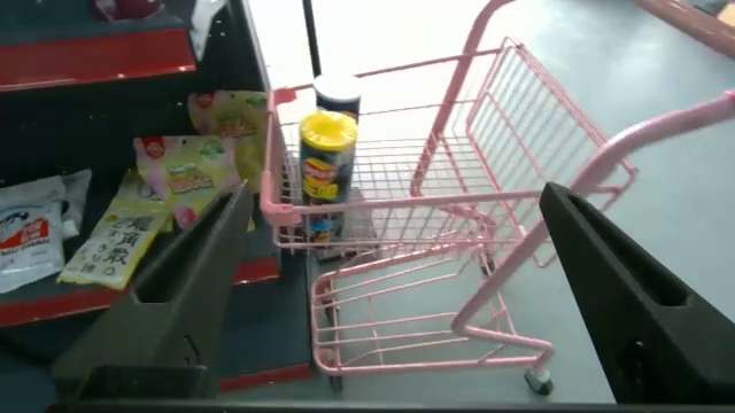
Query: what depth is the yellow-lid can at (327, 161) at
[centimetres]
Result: Close to 44.3 centimetres.
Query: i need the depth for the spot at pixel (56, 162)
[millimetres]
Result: Roughly 795 millimetres from the viewpoint.
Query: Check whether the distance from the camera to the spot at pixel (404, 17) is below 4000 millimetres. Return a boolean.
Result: True
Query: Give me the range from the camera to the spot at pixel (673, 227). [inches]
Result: The spot at pixel (673, 227) sits about 55.7 inches away.
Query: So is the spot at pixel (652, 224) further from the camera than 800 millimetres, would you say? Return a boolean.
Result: True
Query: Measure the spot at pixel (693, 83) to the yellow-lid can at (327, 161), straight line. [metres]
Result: Estimated: 2.571 metres.
